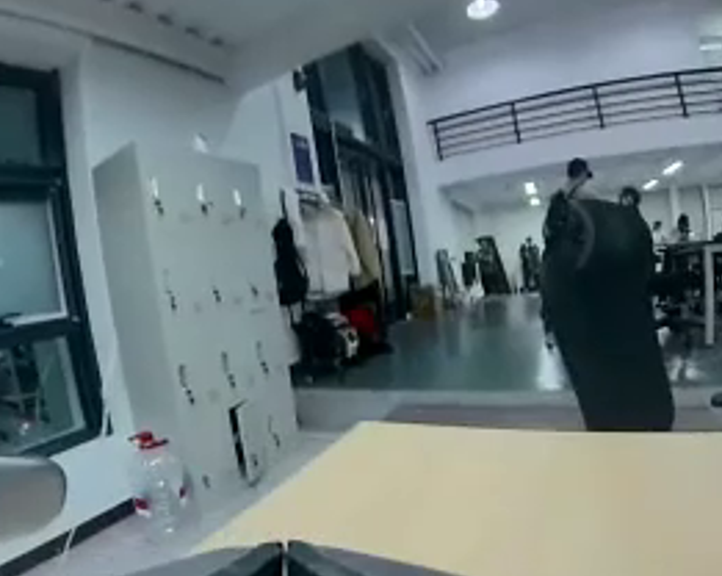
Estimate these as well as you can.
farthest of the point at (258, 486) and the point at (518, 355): point at (518, 355)
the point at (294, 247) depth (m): 2.9
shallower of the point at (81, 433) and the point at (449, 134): point at (81, 433)
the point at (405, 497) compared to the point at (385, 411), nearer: point at (405, 497)
